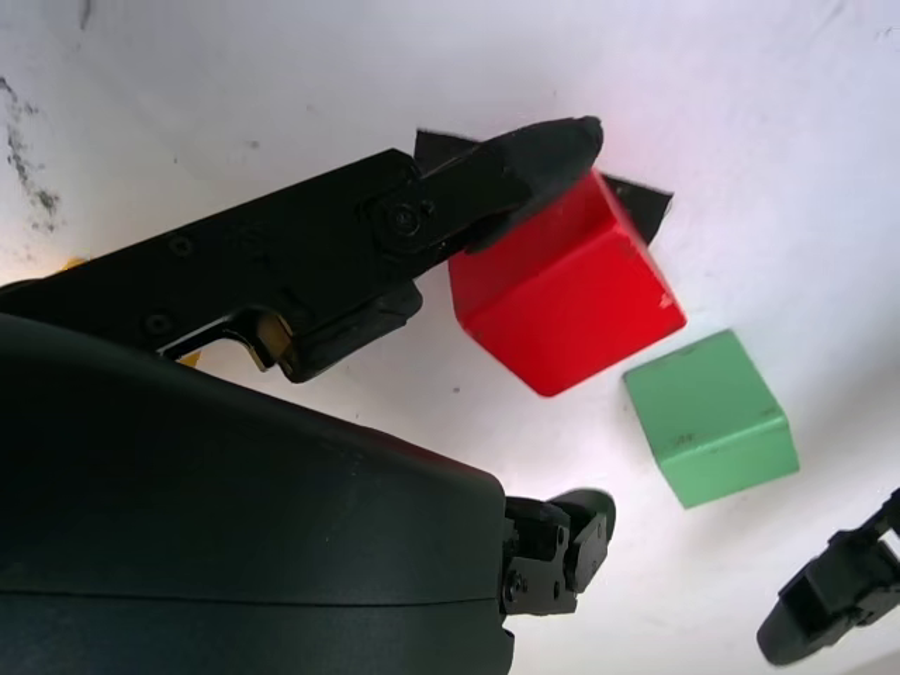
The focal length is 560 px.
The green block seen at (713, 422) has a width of 1.8 inches.
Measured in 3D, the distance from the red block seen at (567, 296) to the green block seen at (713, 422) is 4.1 inches.
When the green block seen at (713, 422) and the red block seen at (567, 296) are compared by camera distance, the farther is the green block.
